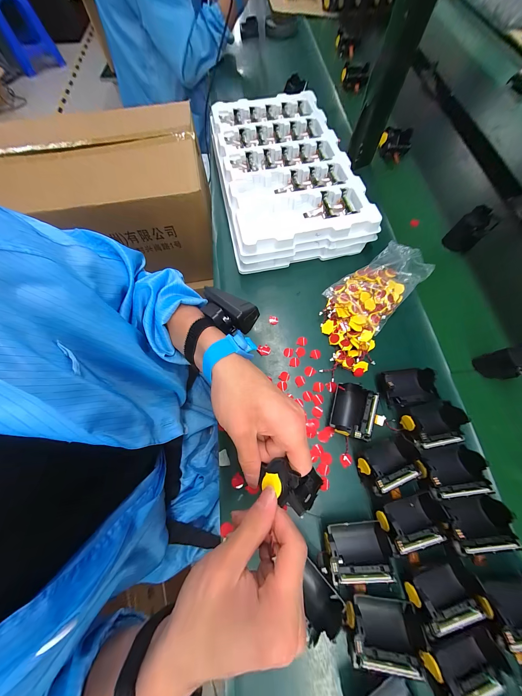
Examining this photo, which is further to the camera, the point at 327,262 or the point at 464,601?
the point at 327,262

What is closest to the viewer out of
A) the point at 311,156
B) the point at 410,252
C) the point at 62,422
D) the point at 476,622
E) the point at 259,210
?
the point at 62,422

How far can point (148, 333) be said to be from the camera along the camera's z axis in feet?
0.916

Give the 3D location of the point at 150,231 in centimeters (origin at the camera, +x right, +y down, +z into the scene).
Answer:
(-24.4, -25.5, 50.2)

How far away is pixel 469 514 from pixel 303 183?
0.571m

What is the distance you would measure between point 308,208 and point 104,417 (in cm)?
44.5

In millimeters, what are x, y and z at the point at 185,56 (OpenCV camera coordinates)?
(-238, -913, 716)

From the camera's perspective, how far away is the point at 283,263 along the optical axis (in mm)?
429

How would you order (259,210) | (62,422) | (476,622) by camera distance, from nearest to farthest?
(62,422) < (476,622) < (259,210)

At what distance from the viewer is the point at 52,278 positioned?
19.5 cm

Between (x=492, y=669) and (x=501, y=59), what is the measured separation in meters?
2.013

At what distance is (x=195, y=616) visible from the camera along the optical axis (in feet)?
0.497

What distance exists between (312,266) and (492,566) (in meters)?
0.476

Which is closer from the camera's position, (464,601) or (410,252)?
(464,601)

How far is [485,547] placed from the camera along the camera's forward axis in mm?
254

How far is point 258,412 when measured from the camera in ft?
0.631

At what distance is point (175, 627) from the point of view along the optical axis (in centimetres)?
15.4

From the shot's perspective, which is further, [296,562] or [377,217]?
[377,217]

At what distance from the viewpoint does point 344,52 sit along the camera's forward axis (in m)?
0.678

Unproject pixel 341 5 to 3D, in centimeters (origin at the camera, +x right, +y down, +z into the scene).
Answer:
(25.2, -106.6, 71.0)

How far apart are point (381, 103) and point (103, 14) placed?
1.226 meters

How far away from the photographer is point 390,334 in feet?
1.246

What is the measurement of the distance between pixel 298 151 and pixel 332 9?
724 millimetres
